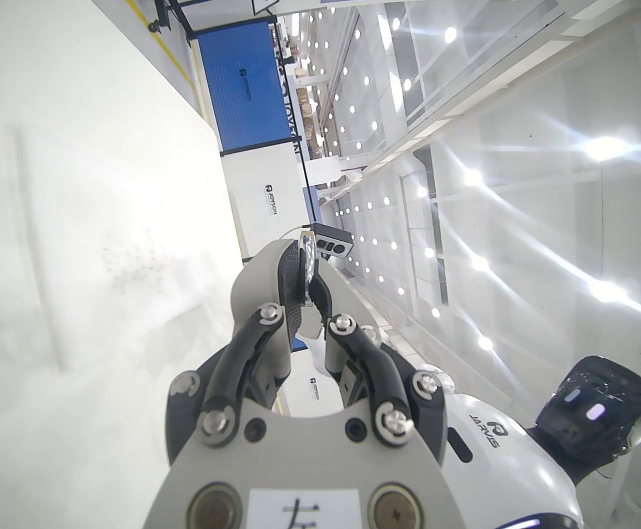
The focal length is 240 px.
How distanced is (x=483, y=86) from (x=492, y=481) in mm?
4707

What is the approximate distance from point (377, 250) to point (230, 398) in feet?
23.416

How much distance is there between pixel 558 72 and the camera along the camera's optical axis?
269.9cm

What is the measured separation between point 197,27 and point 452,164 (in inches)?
174.00

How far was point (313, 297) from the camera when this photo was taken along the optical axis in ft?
0.390

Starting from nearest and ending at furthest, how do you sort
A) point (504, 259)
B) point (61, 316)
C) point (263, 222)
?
point (61, 316) → point (263, 222) → point (504, 259)

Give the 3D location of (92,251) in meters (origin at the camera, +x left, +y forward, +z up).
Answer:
(0.210, 0.220, 0.014)

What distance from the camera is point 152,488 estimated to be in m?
0.241

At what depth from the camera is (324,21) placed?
15.452ft

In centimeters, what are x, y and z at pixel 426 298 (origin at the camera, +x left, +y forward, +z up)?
(-267.2, 553.2, -77.3)

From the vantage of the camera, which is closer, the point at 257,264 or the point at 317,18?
the point at 257,264

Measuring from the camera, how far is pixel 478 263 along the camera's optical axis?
4244mm

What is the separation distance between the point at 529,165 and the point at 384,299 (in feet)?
15.270

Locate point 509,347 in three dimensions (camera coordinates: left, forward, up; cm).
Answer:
(-345.3, 402.1, -143.1)

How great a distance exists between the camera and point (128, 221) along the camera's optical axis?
10.98 inches

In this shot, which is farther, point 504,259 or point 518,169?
point 504,259

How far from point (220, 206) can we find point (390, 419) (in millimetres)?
702

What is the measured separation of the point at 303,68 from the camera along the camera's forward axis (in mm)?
5637

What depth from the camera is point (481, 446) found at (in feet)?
1.272

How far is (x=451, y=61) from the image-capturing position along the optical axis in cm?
358.2

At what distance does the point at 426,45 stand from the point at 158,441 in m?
5.594

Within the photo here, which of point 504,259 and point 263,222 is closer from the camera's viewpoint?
point 263,222

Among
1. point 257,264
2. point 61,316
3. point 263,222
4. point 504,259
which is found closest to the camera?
point 257,264
